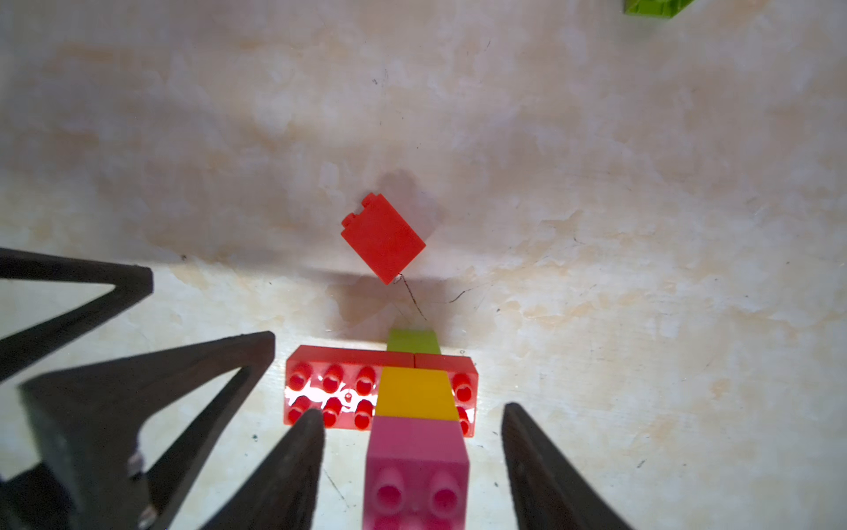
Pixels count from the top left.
Q: How far the fingers are from the pink brick at (414,455)?
A: About 0.8 cm
